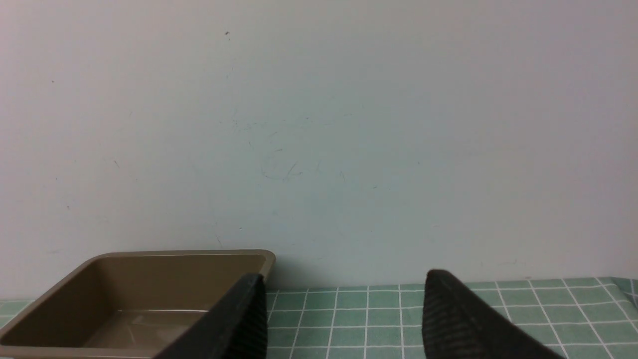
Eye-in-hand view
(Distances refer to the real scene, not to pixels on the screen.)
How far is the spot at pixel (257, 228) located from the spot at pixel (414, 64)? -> approx 13.1 inches
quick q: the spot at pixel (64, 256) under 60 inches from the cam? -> yep
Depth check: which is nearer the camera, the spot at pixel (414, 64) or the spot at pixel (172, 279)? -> The spot at pixel (414, 64) is in front.
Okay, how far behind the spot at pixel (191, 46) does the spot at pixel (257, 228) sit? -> The spot at pixel (257, 228) is farther by 3.9 inches.
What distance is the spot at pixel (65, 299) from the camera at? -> Roughly 25.5 inches from the viewpoint.
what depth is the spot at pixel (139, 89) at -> The camera is 24.8 inches from the spot at pixel (139, 89).
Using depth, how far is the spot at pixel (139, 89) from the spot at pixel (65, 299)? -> Somewhere around 12.5 inches.
